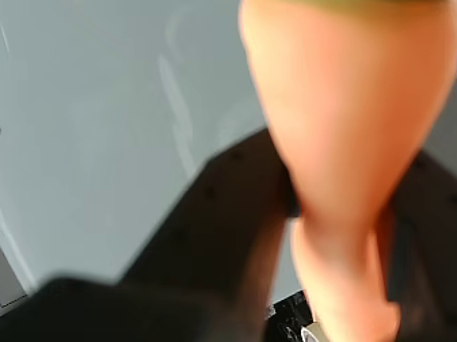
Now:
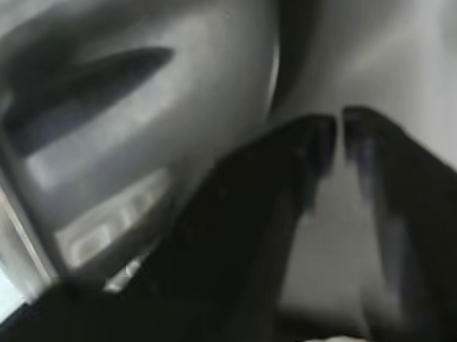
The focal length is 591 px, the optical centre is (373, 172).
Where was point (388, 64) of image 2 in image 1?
out of view
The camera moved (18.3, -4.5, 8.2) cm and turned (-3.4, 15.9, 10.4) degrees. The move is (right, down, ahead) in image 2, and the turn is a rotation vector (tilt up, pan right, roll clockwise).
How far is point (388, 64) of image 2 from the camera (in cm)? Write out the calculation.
In image 1: out of view, so can't triangulate
Depth by eye: about 16.0 cm
